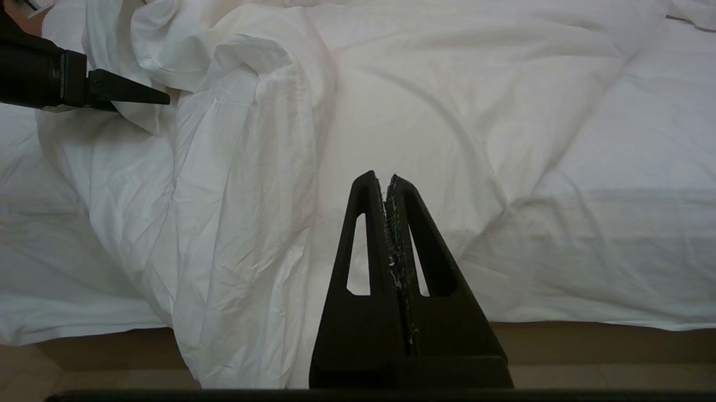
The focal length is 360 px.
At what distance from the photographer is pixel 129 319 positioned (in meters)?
0.553

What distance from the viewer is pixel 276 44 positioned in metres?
0.329

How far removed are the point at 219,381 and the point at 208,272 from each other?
0.349 feet

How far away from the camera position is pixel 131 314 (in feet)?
1.821

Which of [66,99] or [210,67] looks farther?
[210,67]

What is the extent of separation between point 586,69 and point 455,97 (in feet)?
0.740

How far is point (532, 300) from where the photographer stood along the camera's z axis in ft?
1.681

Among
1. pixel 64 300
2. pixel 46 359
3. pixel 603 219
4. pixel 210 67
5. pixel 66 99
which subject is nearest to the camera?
pixel 66 99

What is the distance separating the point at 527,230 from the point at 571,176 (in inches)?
3.15

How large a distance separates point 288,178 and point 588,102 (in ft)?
1.291

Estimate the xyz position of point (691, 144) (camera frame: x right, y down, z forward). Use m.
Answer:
(0.439, -0.078, 0.469)

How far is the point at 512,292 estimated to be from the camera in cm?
49.5

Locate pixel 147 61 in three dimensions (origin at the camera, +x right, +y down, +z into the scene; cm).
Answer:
(-22.1, -15.1, 37.9)

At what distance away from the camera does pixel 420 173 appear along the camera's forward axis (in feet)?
1.208

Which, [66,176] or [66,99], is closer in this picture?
[66,99]

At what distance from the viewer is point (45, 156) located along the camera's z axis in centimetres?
45.0

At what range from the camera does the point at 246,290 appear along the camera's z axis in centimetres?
31.2

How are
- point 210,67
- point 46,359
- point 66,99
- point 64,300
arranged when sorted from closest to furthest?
point 66,99, point 210,67, point 64,300, point 46,359

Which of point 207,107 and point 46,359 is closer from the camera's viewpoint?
point 207,107

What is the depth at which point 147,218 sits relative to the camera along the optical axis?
36.4cm

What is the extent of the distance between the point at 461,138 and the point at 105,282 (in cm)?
53.5

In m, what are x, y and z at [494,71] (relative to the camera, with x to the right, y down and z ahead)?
(0.165, -0.160, 0.433)

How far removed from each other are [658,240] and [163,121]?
623 mm
